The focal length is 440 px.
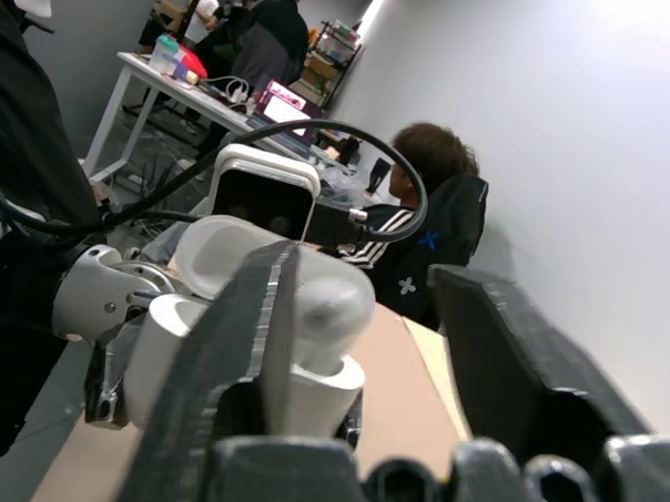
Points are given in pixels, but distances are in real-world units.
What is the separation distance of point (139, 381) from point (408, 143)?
1.179 metres

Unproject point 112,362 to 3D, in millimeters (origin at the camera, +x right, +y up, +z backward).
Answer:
(-62, -31, -121)

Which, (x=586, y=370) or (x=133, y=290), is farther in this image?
(x=133, y=290)

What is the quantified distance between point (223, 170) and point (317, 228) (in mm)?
54

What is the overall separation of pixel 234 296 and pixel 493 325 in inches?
1.66

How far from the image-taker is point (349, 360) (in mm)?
142

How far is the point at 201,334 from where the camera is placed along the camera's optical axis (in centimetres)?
6.4

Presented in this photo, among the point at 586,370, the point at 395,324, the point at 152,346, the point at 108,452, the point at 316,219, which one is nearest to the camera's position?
the point at 586,370

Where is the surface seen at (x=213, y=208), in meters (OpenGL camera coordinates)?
(-0.055, 0.019, -0.198)

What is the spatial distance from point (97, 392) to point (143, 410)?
1.5 cm

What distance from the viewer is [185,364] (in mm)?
60

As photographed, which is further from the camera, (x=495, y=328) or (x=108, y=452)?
(x=108, y=452)

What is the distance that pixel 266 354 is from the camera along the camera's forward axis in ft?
0.202

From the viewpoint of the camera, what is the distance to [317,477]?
4.4 cm

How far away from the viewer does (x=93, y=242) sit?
276 mm

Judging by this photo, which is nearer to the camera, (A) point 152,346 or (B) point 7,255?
(A) point 152,346

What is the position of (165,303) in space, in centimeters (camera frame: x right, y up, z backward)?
(-4.6, -1.4, -12.0)

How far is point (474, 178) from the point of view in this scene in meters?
1.159

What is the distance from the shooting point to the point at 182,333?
0.106 m

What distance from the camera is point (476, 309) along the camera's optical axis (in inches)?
3.07

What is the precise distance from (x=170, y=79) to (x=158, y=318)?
1.889m

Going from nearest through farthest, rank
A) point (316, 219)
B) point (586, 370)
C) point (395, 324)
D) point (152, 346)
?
point (586, 370), point (152, 346), point (316, 219), point (395, 324)
